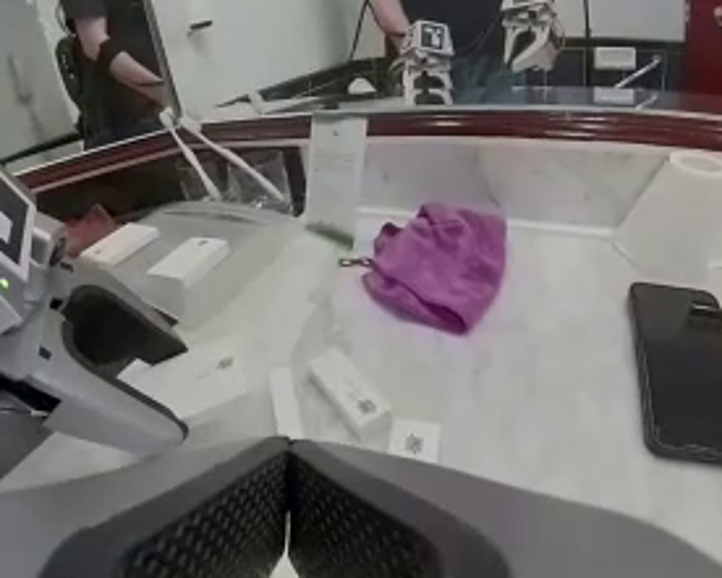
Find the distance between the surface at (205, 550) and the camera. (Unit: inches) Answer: Roughly 2.9 in
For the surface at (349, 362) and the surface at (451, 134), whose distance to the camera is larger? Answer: The surface at (451, 134)
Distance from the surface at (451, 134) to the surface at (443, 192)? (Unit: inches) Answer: Roughly 2.9 in
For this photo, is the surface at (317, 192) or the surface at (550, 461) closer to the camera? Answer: The surface at (550, 461)
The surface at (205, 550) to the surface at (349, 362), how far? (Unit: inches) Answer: Roughly 8.6 in
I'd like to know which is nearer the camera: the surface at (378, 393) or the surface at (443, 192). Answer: The surface at (378, 393)
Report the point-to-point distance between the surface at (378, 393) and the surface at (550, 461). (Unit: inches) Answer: Roughly 4.6 in
